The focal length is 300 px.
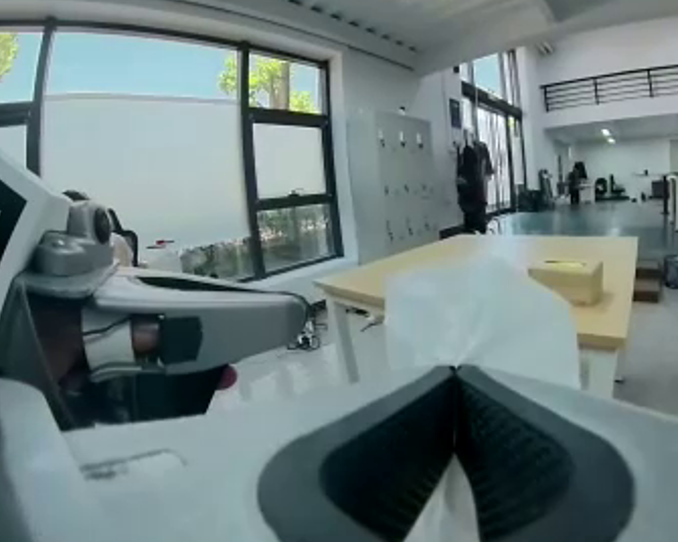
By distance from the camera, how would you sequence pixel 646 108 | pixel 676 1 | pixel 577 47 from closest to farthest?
pixel 676 1 → pixel 646 108 → pixel 577 47

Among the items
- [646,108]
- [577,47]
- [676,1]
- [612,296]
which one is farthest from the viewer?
[577,47]

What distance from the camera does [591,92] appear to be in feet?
9.968

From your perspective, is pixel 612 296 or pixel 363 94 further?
pixel 363 94

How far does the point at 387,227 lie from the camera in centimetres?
280.8

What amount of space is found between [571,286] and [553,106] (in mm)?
5022

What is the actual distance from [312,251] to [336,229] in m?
0.343

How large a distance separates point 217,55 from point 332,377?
2.714 m

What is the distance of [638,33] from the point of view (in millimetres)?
2144

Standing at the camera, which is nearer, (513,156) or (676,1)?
(676,1)

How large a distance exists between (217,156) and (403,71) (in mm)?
2323

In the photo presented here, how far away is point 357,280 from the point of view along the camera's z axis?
1084 mm

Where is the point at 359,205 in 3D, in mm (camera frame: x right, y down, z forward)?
(177, -627, 2963)

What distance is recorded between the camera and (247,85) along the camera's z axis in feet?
8.446

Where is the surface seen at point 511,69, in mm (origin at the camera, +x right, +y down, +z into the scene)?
(2639, -3350, 3808)

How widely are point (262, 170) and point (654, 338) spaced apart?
3326 mm

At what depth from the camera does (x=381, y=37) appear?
281.4cm

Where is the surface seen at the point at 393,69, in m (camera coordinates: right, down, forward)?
(0.496, -2.331, 3.103)

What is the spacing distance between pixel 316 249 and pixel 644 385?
2.990m

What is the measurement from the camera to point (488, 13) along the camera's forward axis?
6.864 feet

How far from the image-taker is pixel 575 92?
3.235 metres

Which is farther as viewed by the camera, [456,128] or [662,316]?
[456,128]

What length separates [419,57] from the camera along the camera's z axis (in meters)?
3.148
